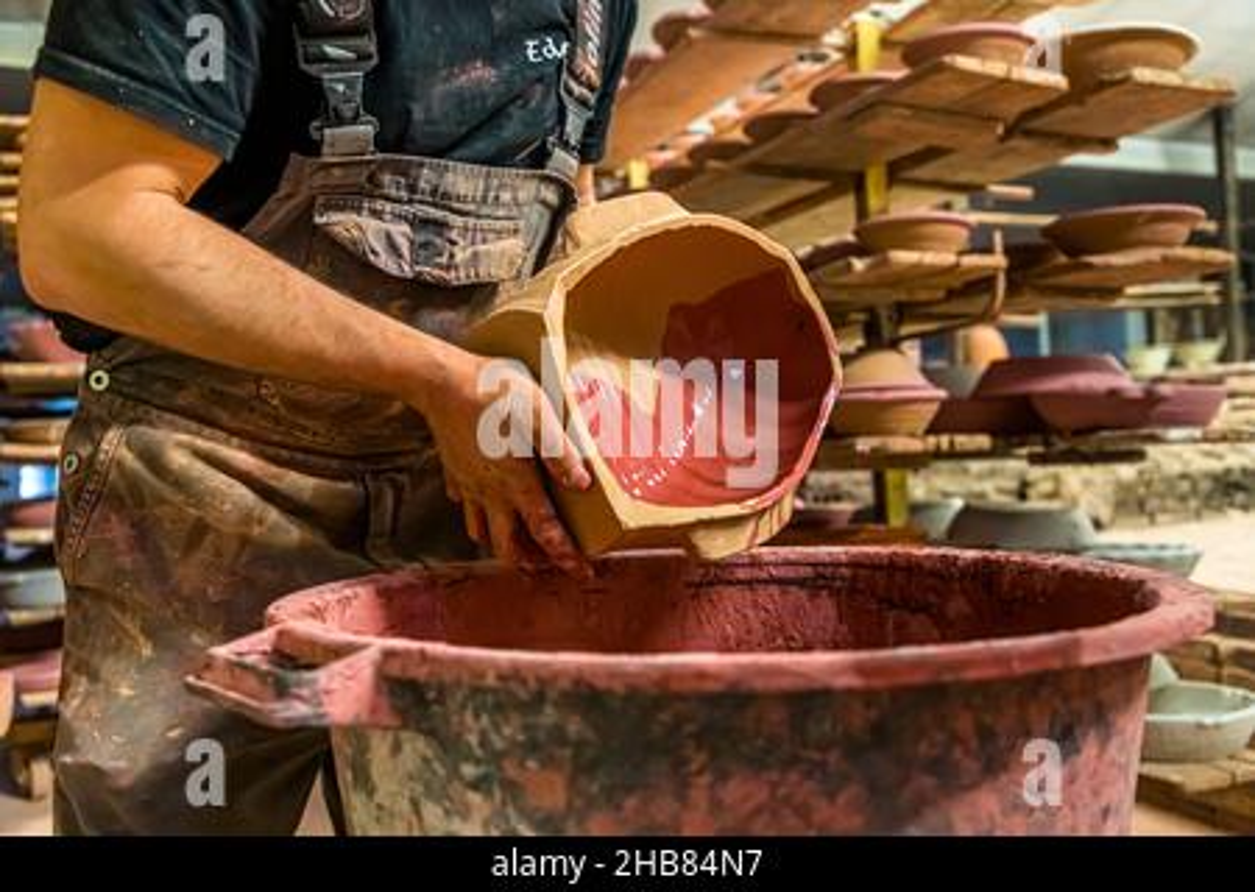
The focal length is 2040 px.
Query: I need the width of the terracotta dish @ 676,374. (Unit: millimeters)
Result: I'd say 230 mm.
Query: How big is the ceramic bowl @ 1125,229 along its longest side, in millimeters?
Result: 244 mm end to end.
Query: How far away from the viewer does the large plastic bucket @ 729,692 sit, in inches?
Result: I'd estimate 51.9 in.
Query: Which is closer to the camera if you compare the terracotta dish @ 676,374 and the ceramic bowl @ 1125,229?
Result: Going with the terracotta dish.
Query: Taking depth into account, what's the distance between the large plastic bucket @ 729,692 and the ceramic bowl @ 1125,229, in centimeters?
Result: It comes to 194.1 cm.
